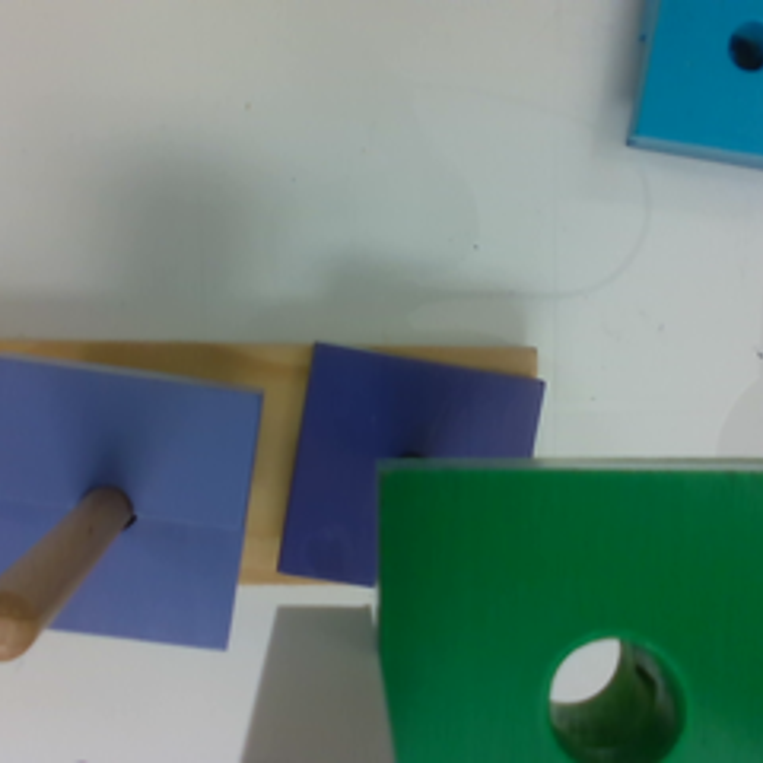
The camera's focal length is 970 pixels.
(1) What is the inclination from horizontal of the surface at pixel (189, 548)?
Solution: 15°
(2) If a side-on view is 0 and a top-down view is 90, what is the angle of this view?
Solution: 85°
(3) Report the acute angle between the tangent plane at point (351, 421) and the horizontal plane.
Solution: 5°
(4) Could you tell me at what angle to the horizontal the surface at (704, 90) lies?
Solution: 4°
